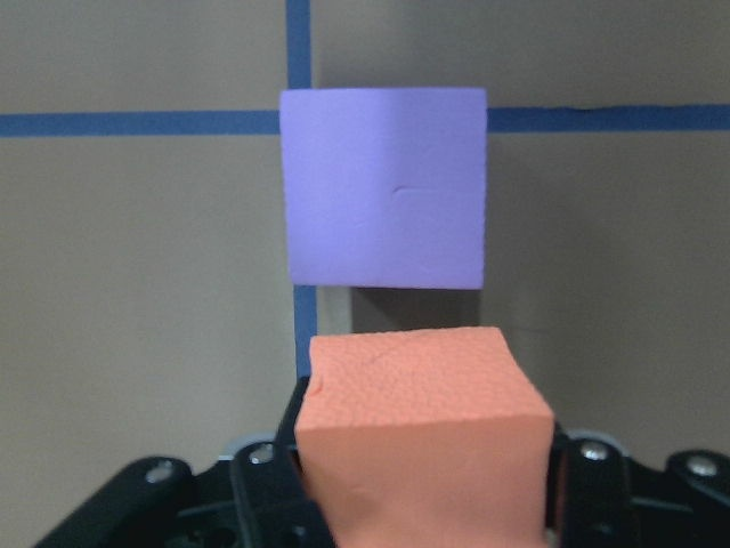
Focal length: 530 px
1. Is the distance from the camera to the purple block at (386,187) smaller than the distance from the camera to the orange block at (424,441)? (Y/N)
N.
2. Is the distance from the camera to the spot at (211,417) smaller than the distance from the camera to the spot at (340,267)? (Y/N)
N.
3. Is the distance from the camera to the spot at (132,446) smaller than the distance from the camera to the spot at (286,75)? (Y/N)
N.
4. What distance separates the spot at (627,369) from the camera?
About 9 inches.
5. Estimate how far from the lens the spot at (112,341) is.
About 10 inches.
